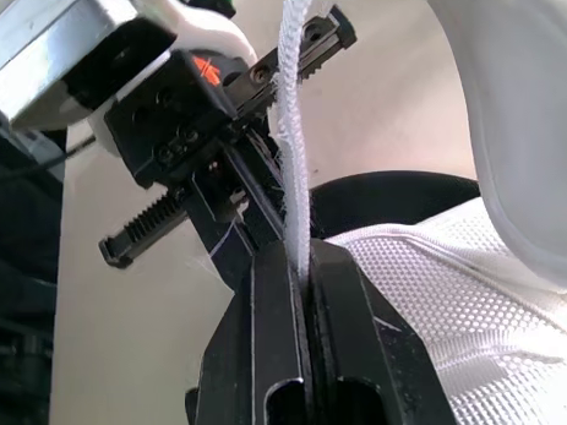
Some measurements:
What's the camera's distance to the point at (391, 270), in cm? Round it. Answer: About 12 cm.
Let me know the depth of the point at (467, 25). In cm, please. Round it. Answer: About 8 cm.
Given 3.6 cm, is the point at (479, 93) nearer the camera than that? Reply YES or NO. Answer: NO.
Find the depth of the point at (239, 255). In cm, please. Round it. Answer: About 14 cm.
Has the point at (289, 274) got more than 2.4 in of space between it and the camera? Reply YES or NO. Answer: YES.
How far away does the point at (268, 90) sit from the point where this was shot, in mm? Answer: About 143 mm.
